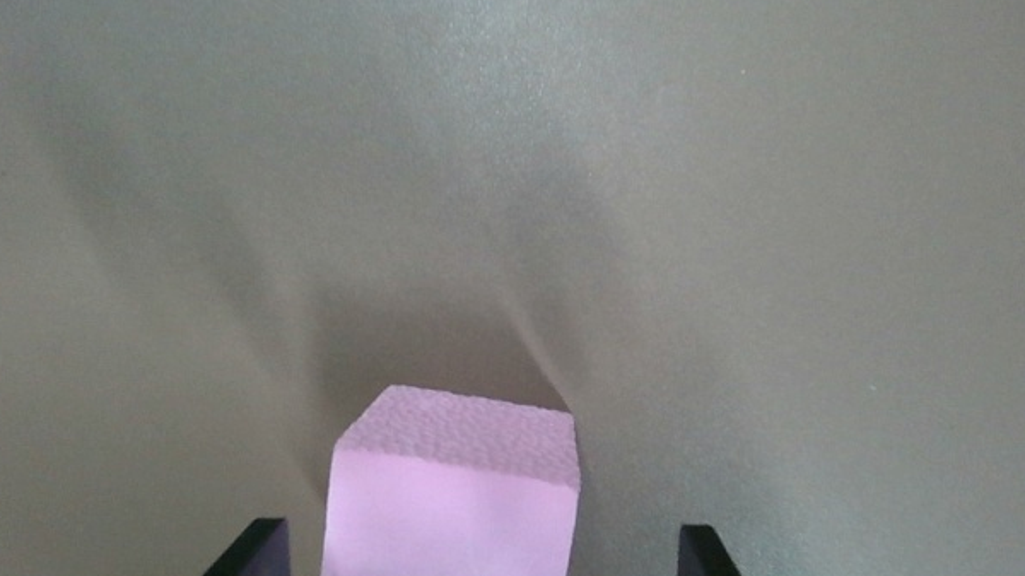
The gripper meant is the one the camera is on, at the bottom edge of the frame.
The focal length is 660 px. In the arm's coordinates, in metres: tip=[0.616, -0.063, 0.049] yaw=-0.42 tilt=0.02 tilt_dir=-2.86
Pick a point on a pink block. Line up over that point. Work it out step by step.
Pink block: pixel (455, 489)
Spot straight below the gripper: (484, 558)
Offset right in the image ≈ -0.006 m
Offset up in the image ≈ 0.020 m
Image right, in the arm's axes = (cos(yaw), sin(yaw)) = (cos(-0.42), sin(-0.42)) = (0.913, -0.408)
Image up, in the arm's axes = (-sin(yaw), cos(yaw)) = (0.408, 0.913)
Move = offset right × image right + offset up × image up = -0.006 × (0.913, -0.408) + 0.020 × (0.408, 0.913) = (0.003, 0.021) m
New position = tip + move = (0.616, -0.063) + (0.003, 0.021) = (0.619, -0.042) m
Distance to move = √(0.003² + 0.021²) = 0.021 m
Lined up already (within 0.02 m)? 0.021 ≥ 0.02, so no
